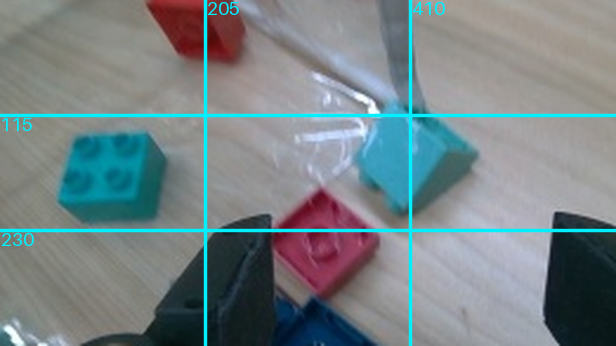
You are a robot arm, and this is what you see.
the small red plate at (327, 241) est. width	33 millimetres
